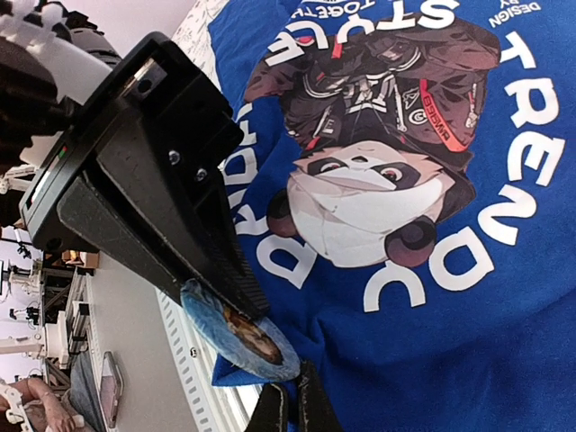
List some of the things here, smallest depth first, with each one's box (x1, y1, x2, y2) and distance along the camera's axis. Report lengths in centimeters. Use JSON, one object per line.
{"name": "smartphone", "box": [99, 351, 123, 428], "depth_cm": 40.0}
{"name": "cardboard box", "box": [62, 251, 99, 269], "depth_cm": 54.2}

